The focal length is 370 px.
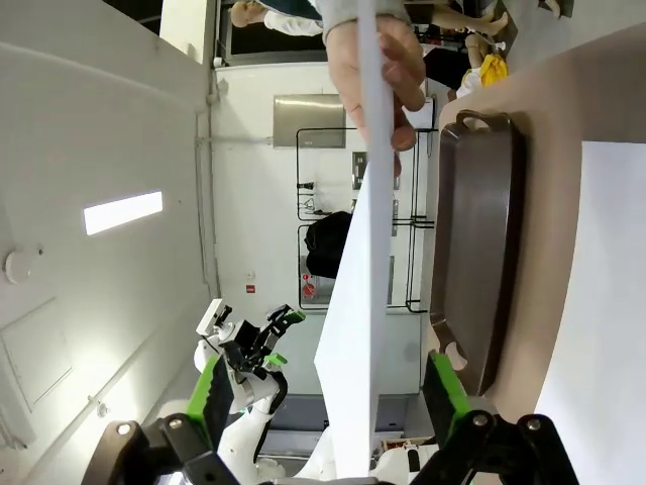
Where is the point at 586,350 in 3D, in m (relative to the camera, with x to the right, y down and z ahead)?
(0.230, 0.085, 0.255)

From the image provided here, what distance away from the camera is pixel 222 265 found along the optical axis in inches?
179.35

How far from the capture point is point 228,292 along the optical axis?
4.66m

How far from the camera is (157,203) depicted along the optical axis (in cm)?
307.4

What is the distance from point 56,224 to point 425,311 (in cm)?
398.9

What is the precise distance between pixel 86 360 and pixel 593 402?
261.9cm

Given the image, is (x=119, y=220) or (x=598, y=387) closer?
(x=598, y=387)

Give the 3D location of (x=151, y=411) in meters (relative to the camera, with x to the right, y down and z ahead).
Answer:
(-1.557, 1.410, 2.788)

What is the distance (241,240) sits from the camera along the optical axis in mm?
4442

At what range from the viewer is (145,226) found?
9.552 feet

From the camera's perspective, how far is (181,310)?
11.887 feet

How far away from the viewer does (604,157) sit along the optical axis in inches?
9.05

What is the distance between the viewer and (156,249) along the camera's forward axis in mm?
3119

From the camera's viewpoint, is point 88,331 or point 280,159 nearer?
point 88,331

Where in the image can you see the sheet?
(358, 304)

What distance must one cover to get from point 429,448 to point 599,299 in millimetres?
641

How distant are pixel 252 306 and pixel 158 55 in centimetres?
322.4

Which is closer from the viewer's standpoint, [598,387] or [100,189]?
[598,387]
